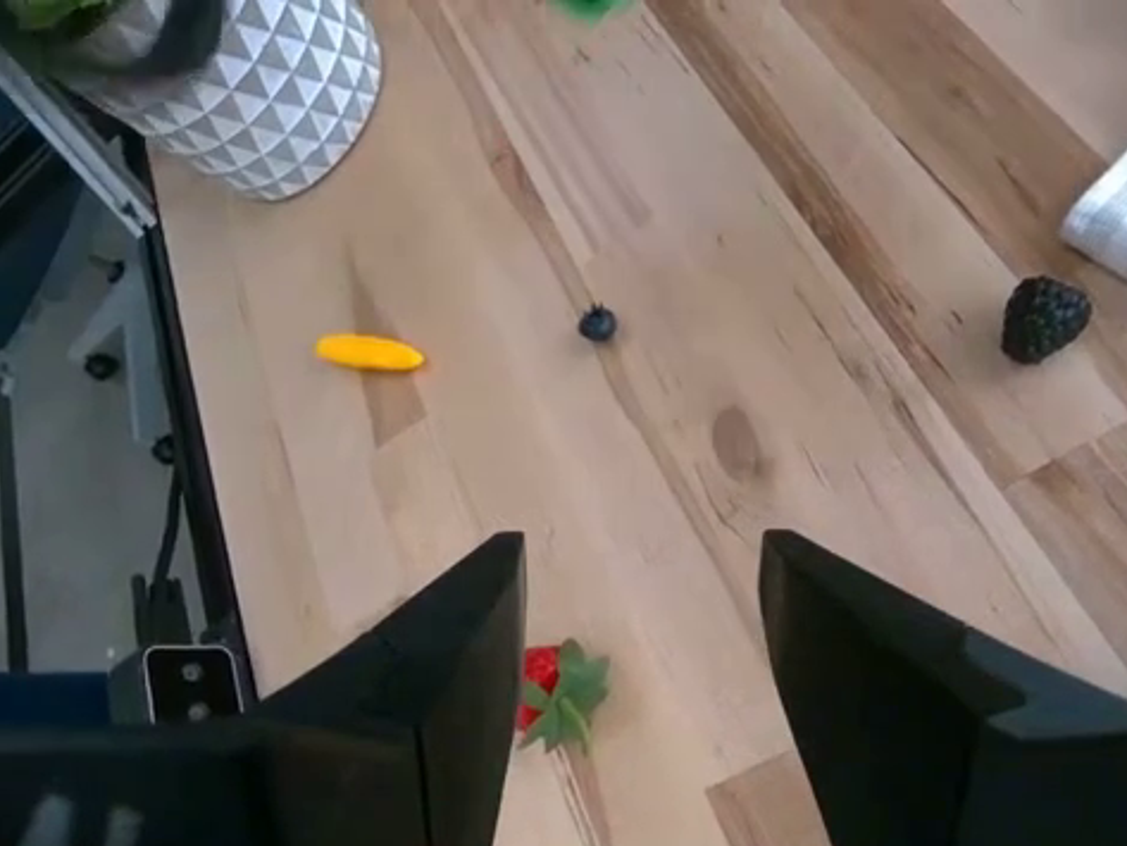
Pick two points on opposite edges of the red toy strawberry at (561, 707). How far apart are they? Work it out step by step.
Actual size ≈ 3.7 cm
Endpoints: (556, 748), (570, 639)
Size in the image = √((570 - 556)² + (748 - 639)²) = 110 px
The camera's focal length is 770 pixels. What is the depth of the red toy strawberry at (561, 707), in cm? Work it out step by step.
Depth = focal length × actual size / size in the image = 770 × 3.7 / 110 = 25.9 cm
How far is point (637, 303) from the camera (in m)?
0.320
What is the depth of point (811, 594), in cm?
8.5
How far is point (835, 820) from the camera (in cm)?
8.2
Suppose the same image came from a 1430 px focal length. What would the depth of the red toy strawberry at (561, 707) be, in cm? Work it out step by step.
Depth = focal length × actual size / size in the image = 1430 × 3.7 / 110 = 48.1 cm
